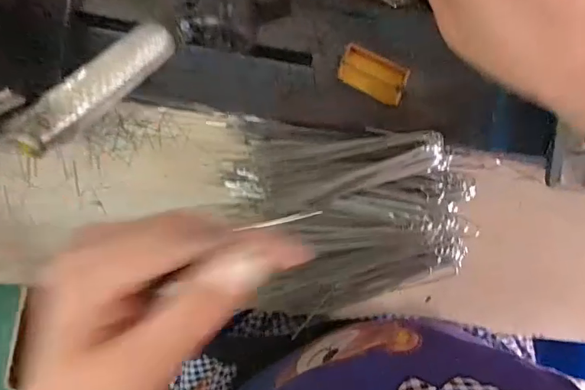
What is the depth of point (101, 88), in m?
0.20
